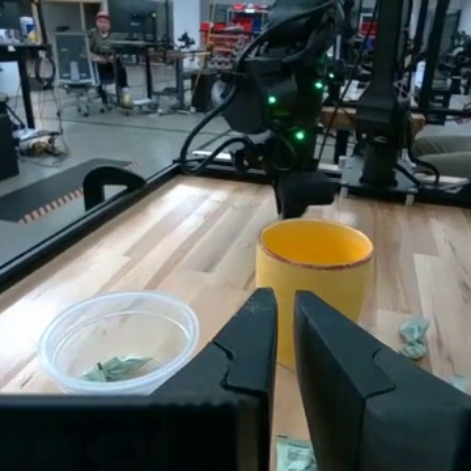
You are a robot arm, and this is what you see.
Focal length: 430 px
* **the cup near (313, 253) forward separation from the gripper tips along the tool axis:** 23 cm.
* **the cup near (313, 253) sideways distance from gripper:** Right: 4 cm.
